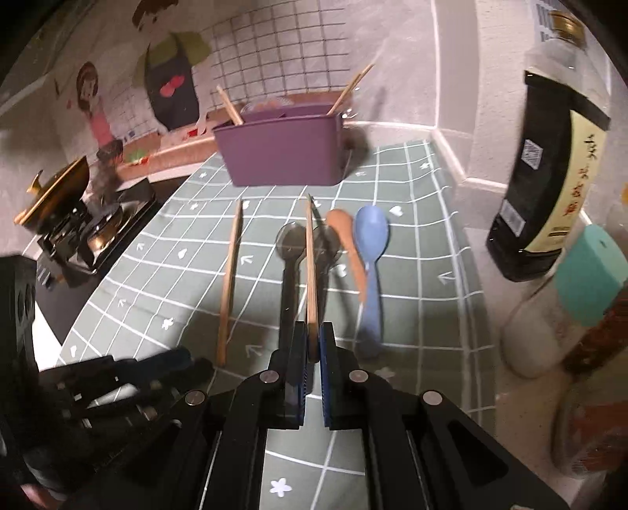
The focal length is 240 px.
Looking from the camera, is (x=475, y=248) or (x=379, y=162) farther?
(x=379, y=162)

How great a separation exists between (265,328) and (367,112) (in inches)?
15.16

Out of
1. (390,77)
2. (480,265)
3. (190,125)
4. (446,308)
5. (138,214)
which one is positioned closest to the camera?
(446,308)

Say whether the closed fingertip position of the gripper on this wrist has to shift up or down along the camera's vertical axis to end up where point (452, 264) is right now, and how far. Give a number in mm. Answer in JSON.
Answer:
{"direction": "up", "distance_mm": 39}

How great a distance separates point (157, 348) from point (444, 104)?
0.487 m

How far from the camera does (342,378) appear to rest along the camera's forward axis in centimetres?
7.9

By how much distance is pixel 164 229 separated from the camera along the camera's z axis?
0.318m

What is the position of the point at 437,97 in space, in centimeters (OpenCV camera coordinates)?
(20.9, -28.3, 29.1)

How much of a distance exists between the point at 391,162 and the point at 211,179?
32.1cm

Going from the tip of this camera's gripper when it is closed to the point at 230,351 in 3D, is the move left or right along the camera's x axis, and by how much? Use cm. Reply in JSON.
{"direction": "left", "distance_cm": 6.8}

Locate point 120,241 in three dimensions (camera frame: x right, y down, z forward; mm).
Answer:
(-333, -43, 319)

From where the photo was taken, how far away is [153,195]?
385mm

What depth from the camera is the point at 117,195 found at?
0.510m

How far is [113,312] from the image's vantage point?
0.220m

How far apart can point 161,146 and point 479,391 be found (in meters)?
0.758

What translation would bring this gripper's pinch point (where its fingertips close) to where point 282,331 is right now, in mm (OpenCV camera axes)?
(-26, 15, 56)

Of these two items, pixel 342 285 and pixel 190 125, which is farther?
pixel 190 125

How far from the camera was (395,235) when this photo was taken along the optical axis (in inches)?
9.57

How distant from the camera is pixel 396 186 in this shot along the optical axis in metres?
0.301

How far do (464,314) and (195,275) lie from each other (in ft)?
0.871

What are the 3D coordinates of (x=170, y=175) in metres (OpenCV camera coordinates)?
(-0.350, -0.224, 0.488)

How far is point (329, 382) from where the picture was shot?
0.254 feet

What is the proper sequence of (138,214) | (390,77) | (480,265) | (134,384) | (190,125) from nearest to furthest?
1. (134,384)
2. (480,265)
3. (390,77)
4. (138,214)
5. (190,125)

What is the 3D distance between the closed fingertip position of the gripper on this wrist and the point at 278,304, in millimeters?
81

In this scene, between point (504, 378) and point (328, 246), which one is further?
point (328, 246)

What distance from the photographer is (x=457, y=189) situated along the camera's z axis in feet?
0.706

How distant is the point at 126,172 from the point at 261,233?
676mm
